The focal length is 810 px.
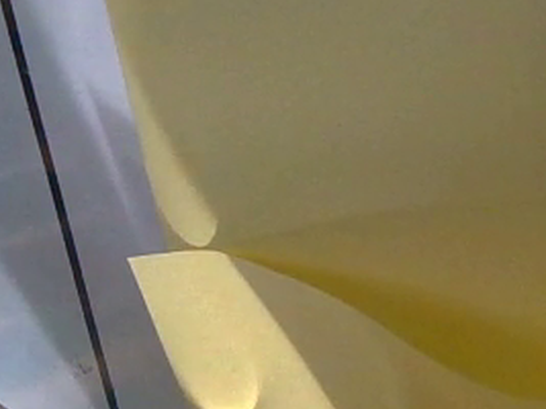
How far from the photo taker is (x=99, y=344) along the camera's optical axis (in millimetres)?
152

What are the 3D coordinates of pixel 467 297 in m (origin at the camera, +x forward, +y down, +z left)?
(0.076, 0.009, -0.019)

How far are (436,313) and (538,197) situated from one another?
0.02 meters

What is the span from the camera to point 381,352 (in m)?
0.09

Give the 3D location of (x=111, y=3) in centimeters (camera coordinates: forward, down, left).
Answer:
(10.9, -2.6, 2.0)

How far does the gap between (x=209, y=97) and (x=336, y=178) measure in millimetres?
22

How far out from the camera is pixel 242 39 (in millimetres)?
90

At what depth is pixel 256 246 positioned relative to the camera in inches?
3.95

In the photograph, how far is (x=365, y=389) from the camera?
0.09 meters

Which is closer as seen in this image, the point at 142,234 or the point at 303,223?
the point at 303,223

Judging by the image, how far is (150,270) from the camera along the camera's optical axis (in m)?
0.12

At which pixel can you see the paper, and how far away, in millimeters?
(524, 41), 63 millimeters

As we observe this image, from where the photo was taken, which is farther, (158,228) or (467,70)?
(158,228)

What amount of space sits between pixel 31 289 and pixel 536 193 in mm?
126

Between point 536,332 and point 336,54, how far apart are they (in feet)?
0.11

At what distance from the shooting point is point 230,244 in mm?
104

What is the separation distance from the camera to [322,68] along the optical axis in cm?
8.2

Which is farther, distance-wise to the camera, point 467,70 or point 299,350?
point 299,350
